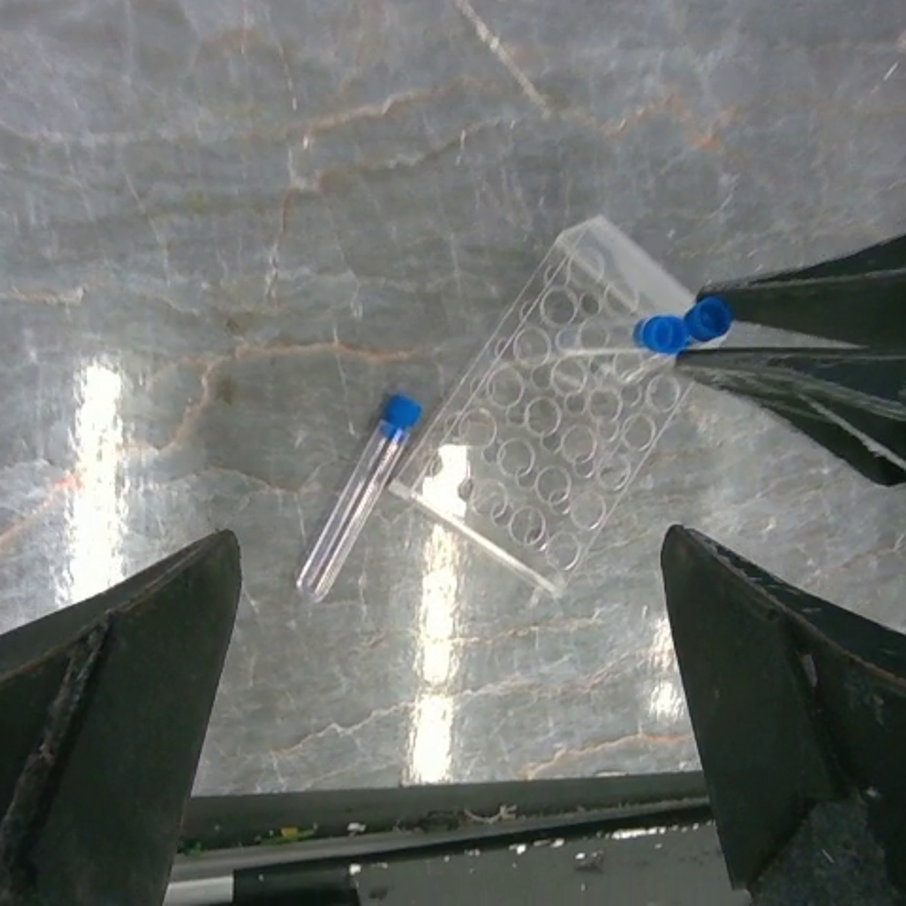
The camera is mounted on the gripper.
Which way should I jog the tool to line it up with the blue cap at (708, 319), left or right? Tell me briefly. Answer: To grasp the blue cap at (708, 319), the jaws have to slide right.
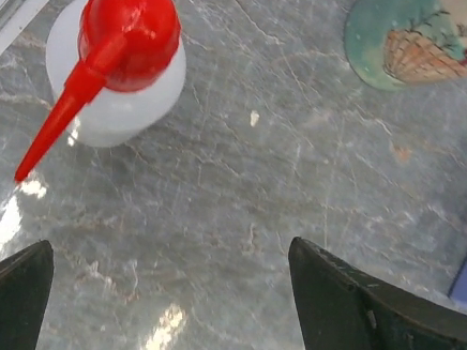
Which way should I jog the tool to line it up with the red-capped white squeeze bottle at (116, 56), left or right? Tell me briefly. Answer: To grasp the red-capped white squeeze bottle at (116, 56), the jaws have to slide left.
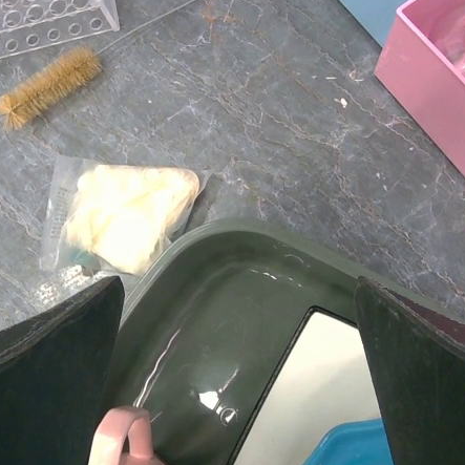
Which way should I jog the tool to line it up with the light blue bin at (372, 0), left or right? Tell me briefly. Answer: To grasp the light blue bin at (372, 0), the jaws have to slide right.
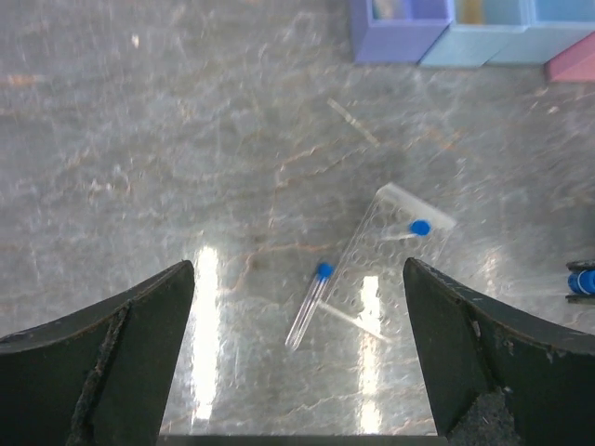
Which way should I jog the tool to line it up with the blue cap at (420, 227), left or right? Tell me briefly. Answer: To grasp the blue cap at (420, 227), the jaws have to slide right.
